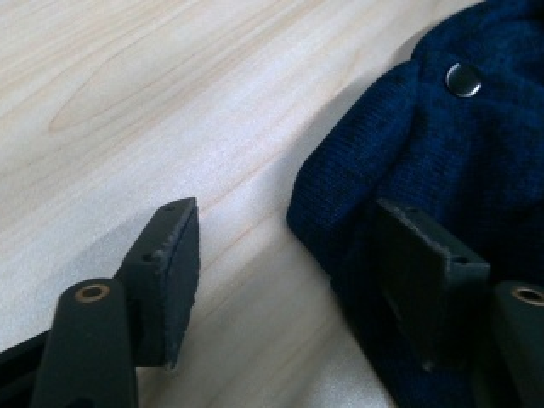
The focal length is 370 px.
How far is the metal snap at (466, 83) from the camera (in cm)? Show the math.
True span ≈ 1.1 cm
Edge pixels: (450, 67), (475, 93)
Span in pixels = √((475 - 450)² + (93 - 67)²) = 36 px
Distance from the camera = focal length · true span / span in pixels = 370 · 1.1 / 36 = 11.3 cm
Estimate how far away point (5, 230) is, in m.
0.104
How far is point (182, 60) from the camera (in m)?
0.133
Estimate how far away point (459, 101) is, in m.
0.106
